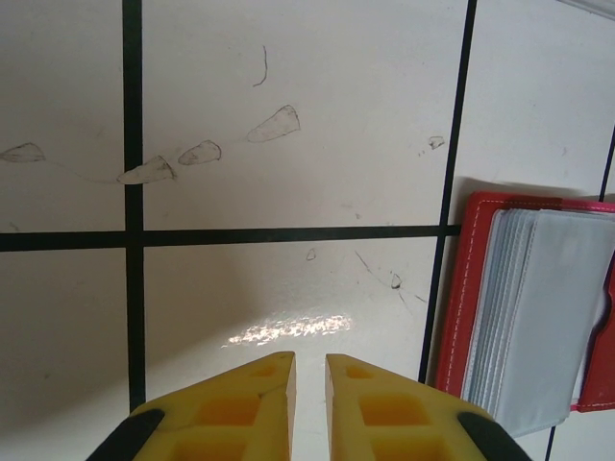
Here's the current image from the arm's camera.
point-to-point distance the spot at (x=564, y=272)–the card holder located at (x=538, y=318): 2.1 centimeters
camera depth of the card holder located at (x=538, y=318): 14.7 centimeters
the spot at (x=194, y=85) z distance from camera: 8.9 centimeters
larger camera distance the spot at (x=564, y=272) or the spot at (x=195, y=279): the spot at (x=564, y=272)
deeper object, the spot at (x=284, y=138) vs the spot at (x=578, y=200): the spot at (x=578, y=200)
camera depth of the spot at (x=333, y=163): 11.0 centimeters
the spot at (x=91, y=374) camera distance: 9.2 centimeters
